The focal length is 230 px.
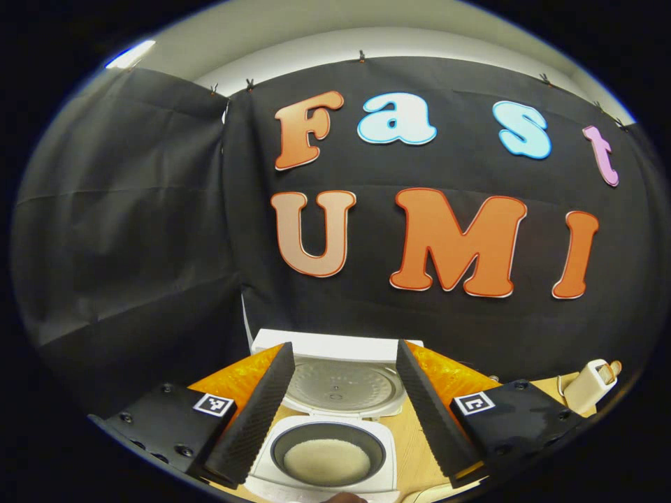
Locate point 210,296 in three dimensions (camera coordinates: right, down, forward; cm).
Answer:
(-50.2, 20.2, 77.5)

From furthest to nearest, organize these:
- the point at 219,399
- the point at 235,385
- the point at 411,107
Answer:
the point at 411,107 → the point at 235,385 → the point at 219,399

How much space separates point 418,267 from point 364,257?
0.559ft

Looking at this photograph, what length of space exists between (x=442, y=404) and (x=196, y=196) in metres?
0.961

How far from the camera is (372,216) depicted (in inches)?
25.46

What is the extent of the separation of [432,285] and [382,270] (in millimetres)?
158

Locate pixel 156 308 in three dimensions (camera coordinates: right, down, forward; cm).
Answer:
(-59.1, 21.0, 53.9)

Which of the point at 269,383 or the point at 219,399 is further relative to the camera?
the point at 269,383

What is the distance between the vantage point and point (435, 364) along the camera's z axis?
0.103 meters

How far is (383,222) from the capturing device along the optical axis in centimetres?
63.3

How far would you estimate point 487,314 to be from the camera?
510 mm

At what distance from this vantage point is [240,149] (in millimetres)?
857

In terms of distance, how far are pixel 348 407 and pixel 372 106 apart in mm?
941

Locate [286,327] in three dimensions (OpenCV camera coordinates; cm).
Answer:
(-23.3, 40.7, 97.4)

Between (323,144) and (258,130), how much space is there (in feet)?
1.223

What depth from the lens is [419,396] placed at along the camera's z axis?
0.288 feet

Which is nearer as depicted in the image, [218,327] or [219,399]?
[219,399]

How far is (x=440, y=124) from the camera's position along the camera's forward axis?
1.663 feet

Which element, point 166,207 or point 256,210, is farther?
point 256,210

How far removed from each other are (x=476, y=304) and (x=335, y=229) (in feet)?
1.664

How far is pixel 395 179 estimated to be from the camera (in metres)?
0.597

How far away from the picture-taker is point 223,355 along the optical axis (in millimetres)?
818

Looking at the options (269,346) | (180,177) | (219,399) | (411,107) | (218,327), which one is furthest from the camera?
(218,327)
